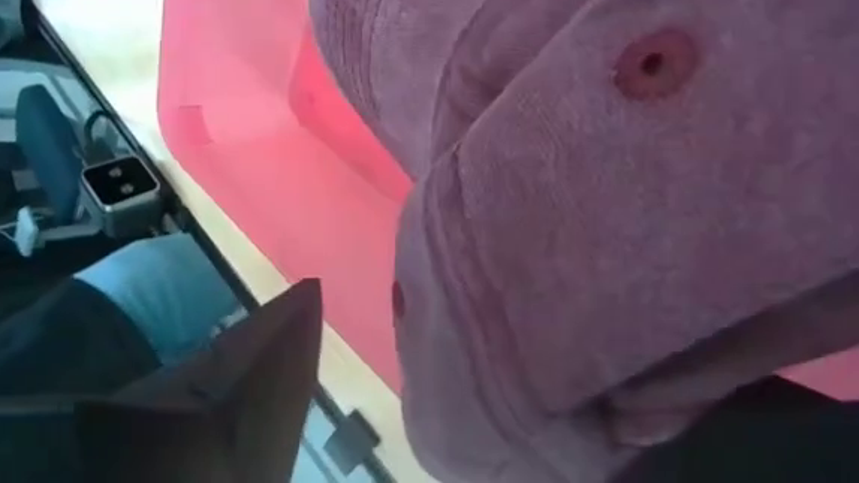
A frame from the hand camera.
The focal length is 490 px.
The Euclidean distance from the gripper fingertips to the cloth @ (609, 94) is 5.9 centimetres.
